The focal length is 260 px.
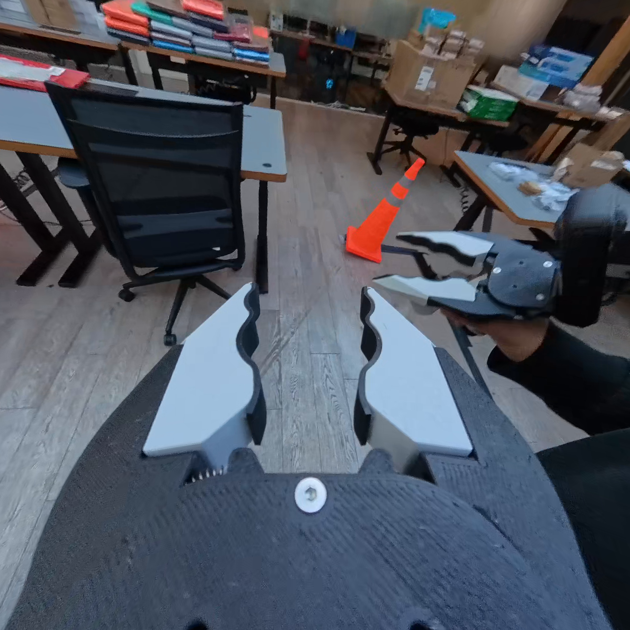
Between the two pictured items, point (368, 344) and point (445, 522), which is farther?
point (368, 344)

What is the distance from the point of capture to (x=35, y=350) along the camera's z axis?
48.07 inches

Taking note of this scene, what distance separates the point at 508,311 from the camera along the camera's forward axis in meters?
0.238

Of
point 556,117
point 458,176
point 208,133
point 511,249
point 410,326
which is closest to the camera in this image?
point 410,326

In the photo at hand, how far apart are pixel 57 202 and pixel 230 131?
117.4 centimetres

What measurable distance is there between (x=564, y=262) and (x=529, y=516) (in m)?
0.216

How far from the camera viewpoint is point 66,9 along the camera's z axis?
76.65 inches

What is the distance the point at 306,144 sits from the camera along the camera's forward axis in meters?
3.273

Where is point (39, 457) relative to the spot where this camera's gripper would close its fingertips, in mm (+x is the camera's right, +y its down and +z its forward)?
(-1030, 548, 834)

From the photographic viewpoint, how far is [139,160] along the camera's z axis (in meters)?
0.773

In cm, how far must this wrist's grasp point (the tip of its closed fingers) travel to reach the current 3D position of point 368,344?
5.6

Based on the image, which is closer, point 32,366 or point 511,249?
point 511,249

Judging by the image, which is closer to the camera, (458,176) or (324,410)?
(324,410)

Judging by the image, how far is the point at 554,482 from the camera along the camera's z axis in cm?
24.5

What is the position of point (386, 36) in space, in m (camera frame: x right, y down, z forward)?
(1.051, -4.081, 3.874)

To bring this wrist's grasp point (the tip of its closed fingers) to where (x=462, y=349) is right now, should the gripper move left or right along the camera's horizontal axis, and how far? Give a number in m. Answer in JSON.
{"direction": "right", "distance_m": 0.935}

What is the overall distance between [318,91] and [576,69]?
10.930 ft

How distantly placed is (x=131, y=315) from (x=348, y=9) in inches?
195.69

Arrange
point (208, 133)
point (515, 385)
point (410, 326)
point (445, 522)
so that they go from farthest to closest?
point (515, 385)
point (208, 133)
point (410, 326)
point (445, 522)

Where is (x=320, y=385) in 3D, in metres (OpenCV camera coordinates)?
(0.030, 0.360, 1.359)

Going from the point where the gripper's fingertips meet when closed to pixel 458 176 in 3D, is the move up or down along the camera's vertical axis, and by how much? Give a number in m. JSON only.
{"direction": "up", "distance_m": 1.832}

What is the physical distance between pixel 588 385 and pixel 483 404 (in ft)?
1.026

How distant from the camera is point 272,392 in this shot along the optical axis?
1294 mm

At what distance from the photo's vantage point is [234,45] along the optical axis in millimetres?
2012

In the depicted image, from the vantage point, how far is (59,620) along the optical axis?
0.123 ft

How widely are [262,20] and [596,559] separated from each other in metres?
5.547

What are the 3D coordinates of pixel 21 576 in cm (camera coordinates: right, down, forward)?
(-89.7, 80.1, 80.9)
